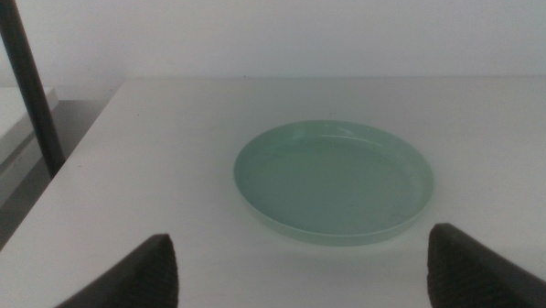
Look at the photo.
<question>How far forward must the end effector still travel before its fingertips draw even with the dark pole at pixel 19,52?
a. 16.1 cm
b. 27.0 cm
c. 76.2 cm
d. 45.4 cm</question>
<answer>b</answer>
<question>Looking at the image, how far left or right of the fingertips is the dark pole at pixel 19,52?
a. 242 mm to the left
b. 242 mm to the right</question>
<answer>a</answer>
